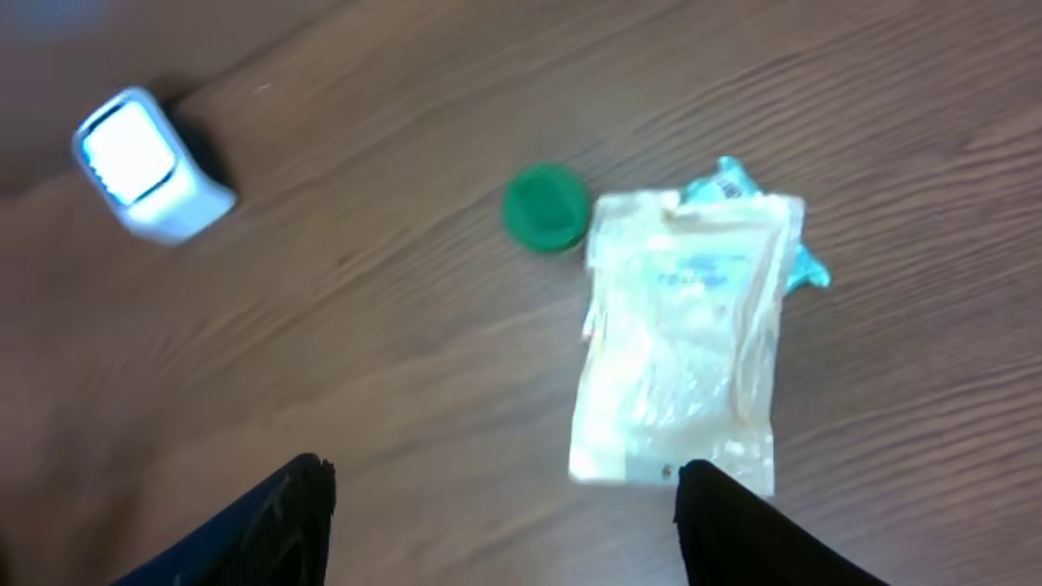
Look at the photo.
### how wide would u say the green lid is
6.4 cm

